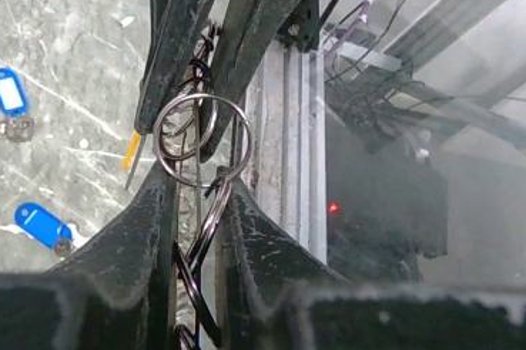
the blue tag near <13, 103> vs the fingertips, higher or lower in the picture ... Higher.
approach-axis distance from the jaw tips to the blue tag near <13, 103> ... 8.7 in.
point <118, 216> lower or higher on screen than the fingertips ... Lower.
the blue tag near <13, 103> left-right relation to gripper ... Left.
